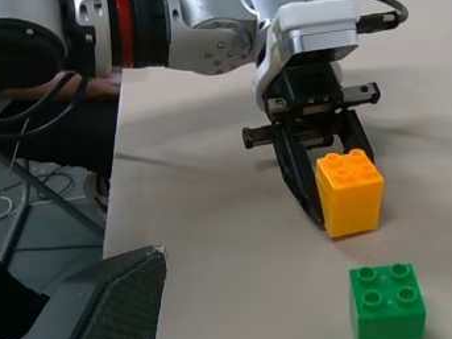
Sliding the green cube @ (386, 300) straight sideways out of the frame, which way is the shorter trip, left or right? Answer: right
Suppose a fan blew on the green cube @ (386, 300) from the side that faces away from the centre of the picture. Which way would it get pushed, left or right? Answer: left
